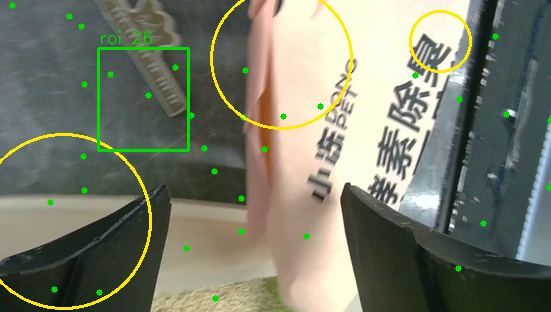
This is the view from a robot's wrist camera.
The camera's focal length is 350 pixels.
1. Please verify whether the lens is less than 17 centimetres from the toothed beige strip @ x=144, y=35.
No
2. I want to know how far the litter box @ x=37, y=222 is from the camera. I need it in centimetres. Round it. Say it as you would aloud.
Twenty-two centimetres
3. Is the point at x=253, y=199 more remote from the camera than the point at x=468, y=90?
No
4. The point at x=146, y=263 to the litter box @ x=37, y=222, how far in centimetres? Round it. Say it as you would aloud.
Fifteen centimetres
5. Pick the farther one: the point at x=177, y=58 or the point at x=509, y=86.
The point at x=509, y=86
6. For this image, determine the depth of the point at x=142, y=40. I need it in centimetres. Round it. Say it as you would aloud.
Thirty centimetres
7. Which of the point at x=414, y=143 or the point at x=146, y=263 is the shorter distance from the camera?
The point at x=146, y=263
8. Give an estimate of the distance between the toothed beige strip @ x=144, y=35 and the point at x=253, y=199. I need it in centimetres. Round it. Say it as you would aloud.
Twenty-one centimetres
